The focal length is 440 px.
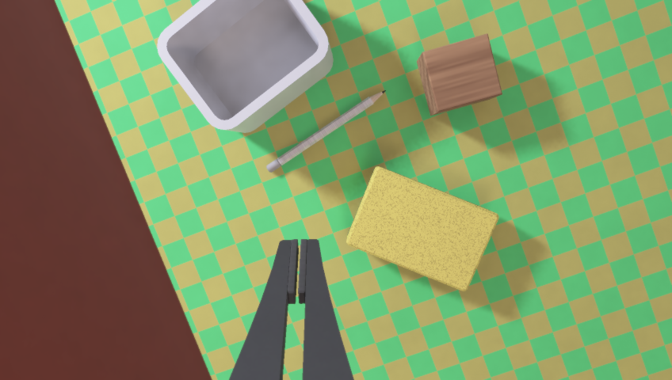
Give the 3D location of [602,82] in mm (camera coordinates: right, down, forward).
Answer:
(236, -95, 392)

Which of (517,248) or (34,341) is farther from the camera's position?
(34,341)

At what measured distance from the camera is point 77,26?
0.41 metres

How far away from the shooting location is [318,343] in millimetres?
117

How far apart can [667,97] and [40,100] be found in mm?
1027

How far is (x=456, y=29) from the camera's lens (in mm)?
394

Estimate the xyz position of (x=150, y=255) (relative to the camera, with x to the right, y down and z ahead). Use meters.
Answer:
(-0.452, 0.160, 1.080)

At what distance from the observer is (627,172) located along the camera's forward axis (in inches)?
15.64

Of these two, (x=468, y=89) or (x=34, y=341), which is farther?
(x=34, y=341)

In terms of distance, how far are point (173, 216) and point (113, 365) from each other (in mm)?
560

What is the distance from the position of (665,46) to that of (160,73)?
45.3cm

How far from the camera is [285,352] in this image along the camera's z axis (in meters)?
0.43

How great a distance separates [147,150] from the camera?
42.0cm

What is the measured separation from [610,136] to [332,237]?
267 millimetres

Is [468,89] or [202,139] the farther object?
[202,139]

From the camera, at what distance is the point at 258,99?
348 millimetres

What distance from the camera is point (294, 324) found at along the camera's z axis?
16.81 inches

